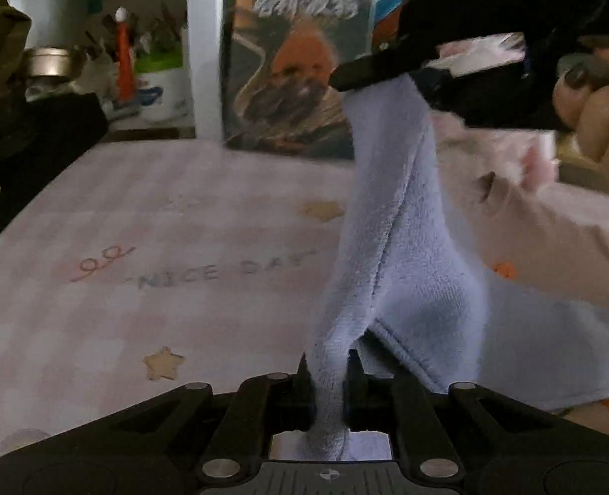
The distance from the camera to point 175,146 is 45.2 centimeters.
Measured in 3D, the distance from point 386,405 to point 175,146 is 44.5 centimeters.
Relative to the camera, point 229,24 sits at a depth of 37.8 centimeters.
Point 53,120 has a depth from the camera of 41.2 centimeters.
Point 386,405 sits 8.8 centimeters from the camera.
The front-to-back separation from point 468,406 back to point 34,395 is 11.0 centimeters.
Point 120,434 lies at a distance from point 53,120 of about 51.7 centimeters.
